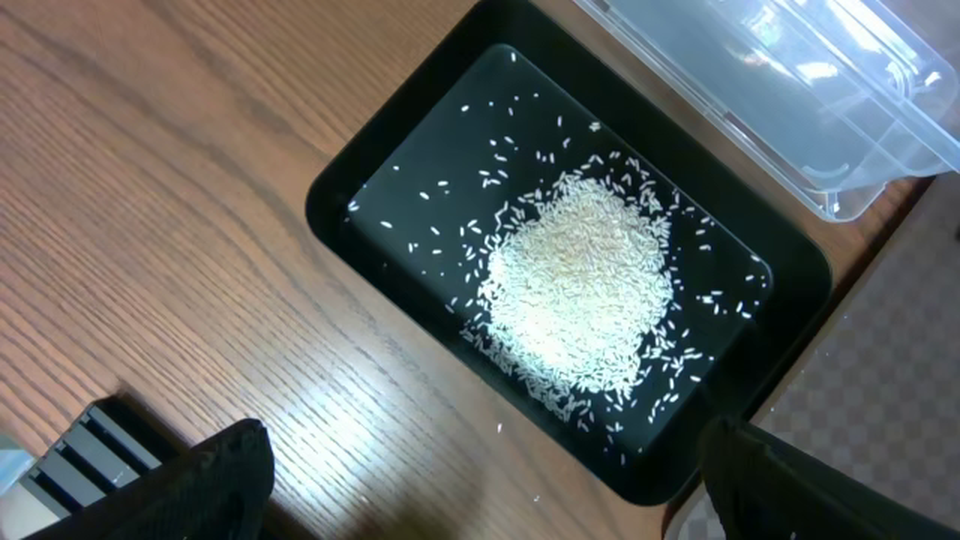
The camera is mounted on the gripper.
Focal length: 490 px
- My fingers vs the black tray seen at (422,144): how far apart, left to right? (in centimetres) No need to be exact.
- 4 cm to the left
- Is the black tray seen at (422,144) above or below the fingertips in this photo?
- above
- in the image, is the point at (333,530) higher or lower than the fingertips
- lower
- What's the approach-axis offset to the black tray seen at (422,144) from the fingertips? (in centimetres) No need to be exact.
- 25 cm
